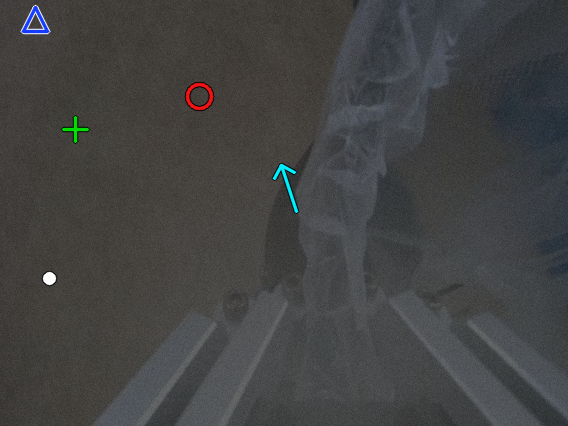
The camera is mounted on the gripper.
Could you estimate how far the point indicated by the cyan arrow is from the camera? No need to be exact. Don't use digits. four hundred forty-one millimetres
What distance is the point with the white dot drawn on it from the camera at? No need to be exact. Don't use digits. three hundred forty-seven millimetres
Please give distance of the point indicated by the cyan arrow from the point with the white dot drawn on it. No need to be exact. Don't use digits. three hundred twenty millimetres
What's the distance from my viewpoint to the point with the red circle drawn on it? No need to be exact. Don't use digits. four hundred forty-one millimetres
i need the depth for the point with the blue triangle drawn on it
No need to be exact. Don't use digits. four hundred twenty millimetres
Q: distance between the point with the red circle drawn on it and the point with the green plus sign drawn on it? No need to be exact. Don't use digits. one hundred seventy-two millimetres
